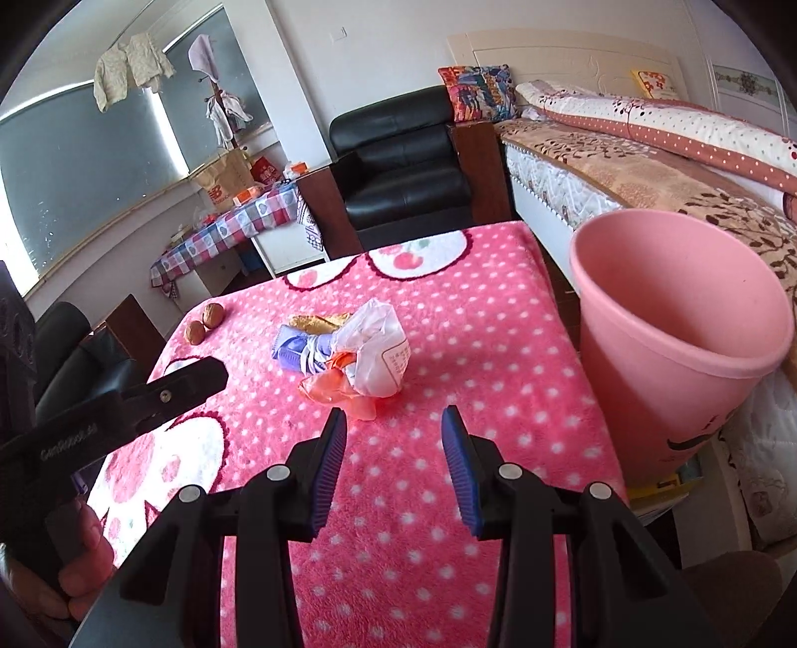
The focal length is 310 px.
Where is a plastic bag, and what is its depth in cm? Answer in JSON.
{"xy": [369, 361], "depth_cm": 17.6}
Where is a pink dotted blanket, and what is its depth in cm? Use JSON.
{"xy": [394, 570], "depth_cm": 11.8}
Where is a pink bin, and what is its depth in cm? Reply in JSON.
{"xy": [648, 311], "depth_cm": 27.8}
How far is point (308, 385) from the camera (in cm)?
18.5
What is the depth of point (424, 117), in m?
1.367
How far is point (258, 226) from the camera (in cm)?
140.2
